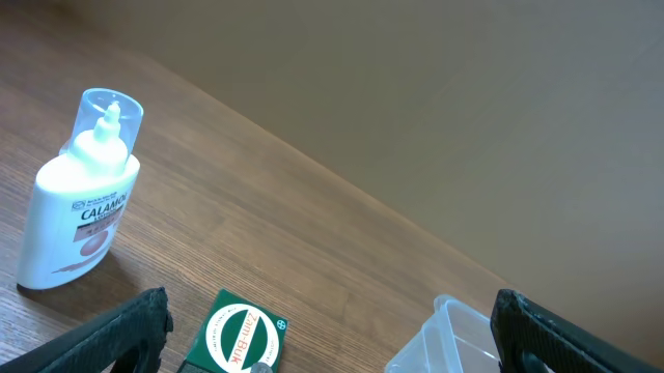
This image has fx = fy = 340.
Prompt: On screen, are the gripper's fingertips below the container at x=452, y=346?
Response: No.

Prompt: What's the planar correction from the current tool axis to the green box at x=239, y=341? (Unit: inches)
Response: The sideways and vertical offset from the gripper's axis to the green box at x=239, y=341 is 2.6 inches left and 5.1 inches down.

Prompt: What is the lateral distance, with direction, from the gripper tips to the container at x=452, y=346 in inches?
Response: 3.4 inches right to line up with the container at x=452, y=346.

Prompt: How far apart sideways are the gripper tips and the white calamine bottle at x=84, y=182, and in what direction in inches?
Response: Maybe 5.4 inches left.

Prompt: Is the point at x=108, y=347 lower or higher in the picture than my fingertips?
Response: In the picture, the point at x=108, y=347 appears lower than the fingertips.

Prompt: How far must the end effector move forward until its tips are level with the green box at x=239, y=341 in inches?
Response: Around 3.6 inches to go.

